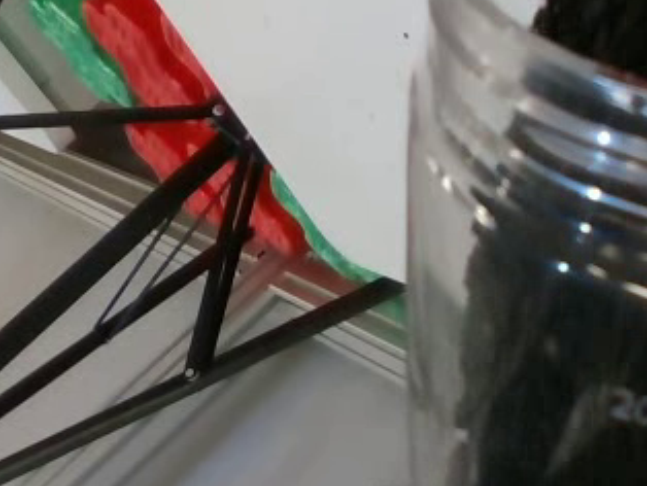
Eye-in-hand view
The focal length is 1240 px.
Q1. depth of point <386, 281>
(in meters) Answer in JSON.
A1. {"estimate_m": 0.805}

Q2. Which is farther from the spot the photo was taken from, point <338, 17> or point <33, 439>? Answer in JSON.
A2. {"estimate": "point <33, 439>"}

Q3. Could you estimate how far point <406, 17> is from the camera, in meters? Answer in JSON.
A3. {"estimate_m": 0.509}

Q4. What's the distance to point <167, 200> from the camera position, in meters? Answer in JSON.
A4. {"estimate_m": 0.894}

